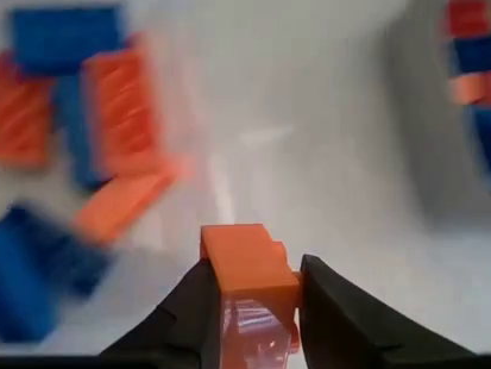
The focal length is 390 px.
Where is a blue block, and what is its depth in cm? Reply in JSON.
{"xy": [61, 35], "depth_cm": 20.7}
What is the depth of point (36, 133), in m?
0.217
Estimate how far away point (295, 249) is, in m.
0.268
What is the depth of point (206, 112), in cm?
26.8
